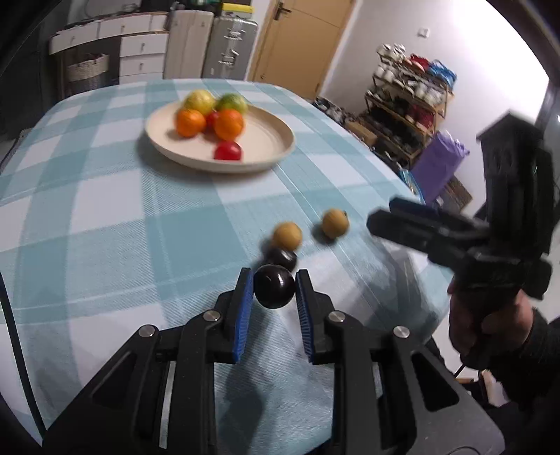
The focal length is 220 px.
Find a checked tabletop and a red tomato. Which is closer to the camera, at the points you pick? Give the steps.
Checked tabletop: pixel (105, 217), depth: about 16.9 cm
Red tomato: pixel (228, 151), depth: about 24.3 cm
Compare the depths: 16.9 < 24.3
Closer: checked tabletop
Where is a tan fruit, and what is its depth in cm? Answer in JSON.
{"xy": [287, 235], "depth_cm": 18.2}
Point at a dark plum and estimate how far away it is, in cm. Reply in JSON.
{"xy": [274, 291], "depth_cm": 11.7}
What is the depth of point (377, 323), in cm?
17.9
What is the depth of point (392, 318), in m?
0.19
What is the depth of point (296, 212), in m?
0.25
